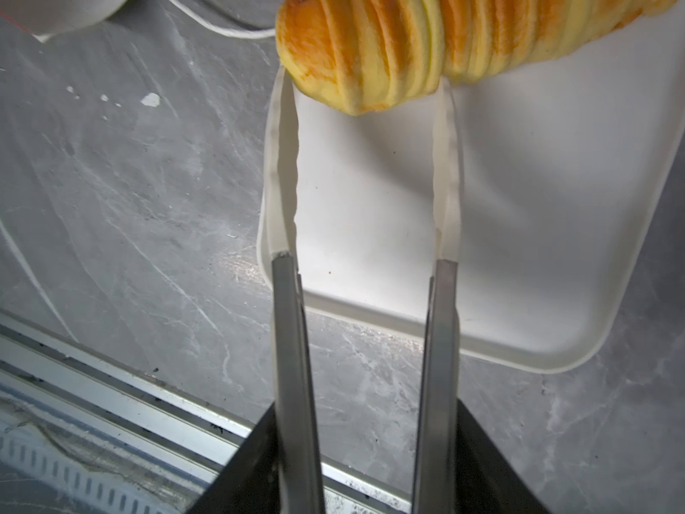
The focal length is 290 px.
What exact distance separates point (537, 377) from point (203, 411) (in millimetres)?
248

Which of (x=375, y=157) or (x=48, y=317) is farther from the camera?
(x=48, y=317)

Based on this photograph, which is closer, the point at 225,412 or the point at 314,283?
the point at 314,283

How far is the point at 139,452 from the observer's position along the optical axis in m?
0.256

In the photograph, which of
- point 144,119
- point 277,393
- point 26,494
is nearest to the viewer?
point 277,393

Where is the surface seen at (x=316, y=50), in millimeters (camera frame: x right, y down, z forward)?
(-10, -77, 114)

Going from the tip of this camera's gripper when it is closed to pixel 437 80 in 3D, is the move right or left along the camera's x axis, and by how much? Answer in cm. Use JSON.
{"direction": "right", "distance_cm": 3.6}

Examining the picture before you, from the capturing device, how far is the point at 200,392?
0.238 m

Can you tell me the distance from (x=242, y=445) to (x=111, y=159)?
0.229 m

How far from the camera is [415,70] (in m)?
0.120

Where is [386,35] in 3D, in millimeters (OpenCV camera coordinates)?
(18, -83, 111)

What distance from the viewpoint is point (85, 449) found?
26.5cm

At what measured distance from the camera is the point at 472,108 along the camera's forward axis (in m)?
0.162

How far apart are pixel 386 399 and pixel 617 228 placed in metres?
0.177

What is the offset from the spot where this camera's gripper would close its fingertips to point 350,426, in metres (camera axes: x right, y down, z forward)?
(0.001, 0.069, 0.121)

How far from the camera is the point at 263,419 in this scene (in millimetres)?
83

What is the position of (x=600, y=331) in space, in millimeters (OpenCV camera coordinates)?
(154, 42, 161)

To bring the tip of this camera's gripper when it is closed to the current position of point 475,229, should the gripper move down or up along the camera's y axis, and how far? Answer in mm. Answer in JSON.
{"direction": "up", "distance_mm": 64}

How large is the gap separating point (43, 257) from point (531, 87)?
0.363 metres

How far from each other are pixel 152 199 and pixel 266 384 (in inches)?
5.95

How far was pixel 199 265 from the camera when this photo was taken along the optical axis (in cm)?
22.0

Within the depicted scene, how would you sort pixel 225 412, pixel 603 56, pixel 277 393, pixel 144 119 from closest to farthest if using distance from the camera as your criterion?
pixel 277 393, pixel 603 56, pixel 144 119, pixel 225 412

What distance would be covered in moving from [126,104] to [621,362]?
1.202ft

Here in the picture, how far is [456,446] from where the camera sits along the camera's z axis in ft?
0.259

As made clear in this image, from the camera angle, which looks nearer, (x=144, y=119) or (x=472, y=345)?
(x=472, y=345)

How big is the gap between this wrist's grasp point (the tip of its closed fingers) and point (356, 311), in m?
0.102

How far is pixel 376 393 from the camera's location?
0.208 m
